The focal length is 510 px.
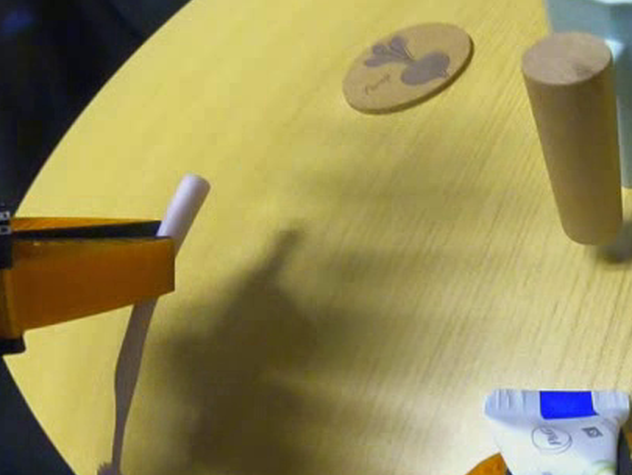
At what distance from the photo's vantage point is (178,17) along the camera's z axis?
24.79 inches

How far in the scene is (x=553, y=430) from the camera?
4.59 inches

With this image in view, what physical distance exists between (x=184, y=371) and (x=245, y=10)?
1.365ft

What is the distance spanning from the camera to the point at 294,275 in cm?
23.7

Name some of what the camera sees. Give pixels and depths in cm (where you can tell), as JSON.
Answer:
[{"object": "toothpaste", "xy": [559, 442], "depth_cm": 11.2}, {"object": "round coaster", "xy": [406, 66], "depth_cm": 27.4}, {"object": "white toothbrush", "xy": [138, 342]}]

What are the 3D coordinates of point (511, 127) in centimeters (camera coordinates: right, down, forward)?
(8.7, -5.8, 21.2)

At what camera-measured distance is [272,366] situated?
0.716ft

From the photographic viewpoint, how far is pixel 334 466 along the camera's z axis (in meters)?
0.178

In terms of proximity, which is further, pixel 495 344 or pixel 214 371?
pixel 214 371

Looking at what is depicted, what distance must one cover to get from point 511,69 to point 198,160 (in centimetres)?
21.7

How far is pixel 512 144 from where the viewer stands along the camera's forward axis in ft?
0.676

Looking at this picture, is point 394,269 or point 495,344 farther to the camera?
point 394,269

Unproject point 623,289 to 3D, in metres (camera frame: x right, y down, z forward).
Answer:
(0.103, 0.021, 0.146)

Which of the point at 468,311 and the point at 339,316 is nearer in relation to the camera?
the point at 468,311

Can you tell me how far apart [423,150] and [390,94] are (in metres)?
0.054

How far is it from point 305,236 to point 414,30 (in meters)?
0.166

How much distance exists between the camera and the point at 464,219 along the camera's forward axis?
0.199m

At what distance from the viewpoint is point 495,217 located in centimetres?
19.1
